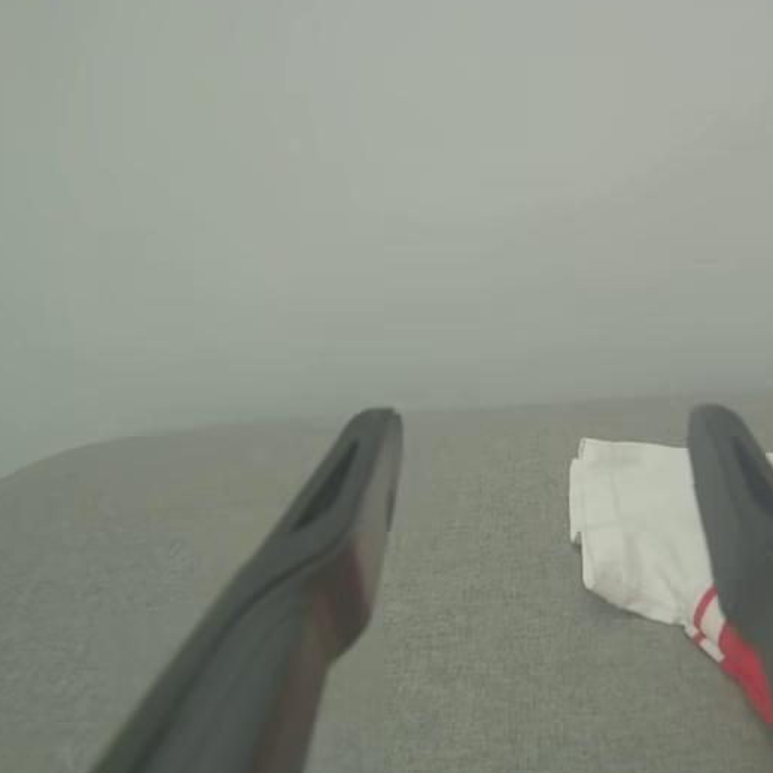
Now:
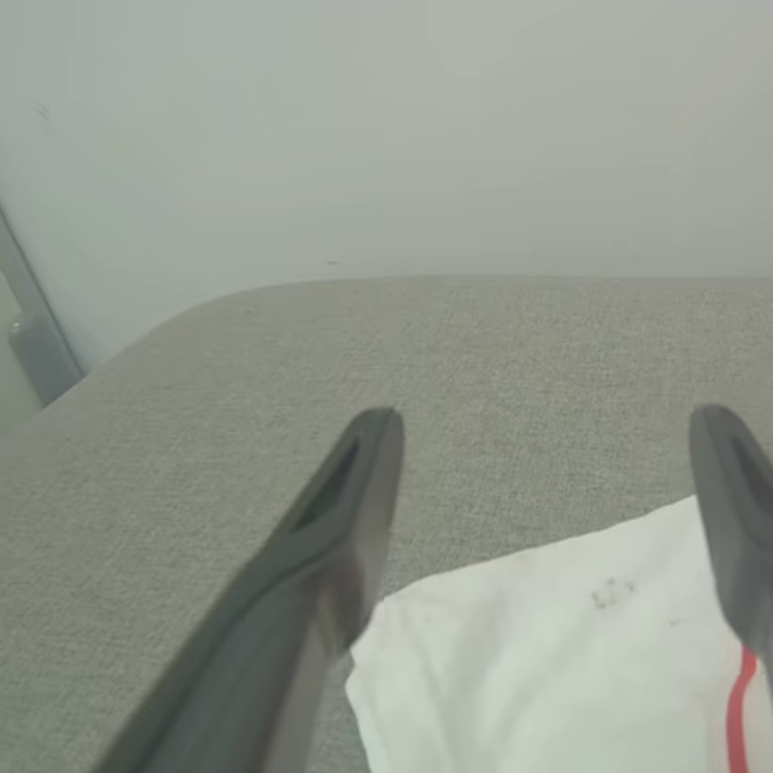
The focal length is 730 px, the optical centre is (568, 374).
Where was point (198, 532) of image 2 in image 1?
[13, 707]
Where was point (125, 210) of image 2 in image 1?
out of view
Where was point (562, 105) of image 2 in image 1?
[378, 253]
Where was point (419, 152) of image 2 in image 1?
[246, 301]
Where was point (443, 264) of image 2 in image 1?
[277, 402]
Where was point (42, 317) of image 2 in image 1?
out of view
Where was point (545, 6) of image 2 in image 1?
[354, 171]
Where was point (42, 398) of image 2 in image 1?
out of view
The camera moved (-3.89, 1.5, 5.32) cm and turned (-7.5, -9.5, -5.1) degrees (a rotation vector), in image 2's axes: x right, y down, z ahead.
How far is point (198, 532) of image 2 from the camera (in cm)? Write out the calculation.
Match in image 1: (13, 707)
Lens distortion: too large to triangulate
Depth ~ 26.5 cm
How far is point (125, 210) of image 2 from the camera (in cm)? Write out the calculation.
Match in image 1: out of view, so can't triangulate
Depth ~ 66.4 cm
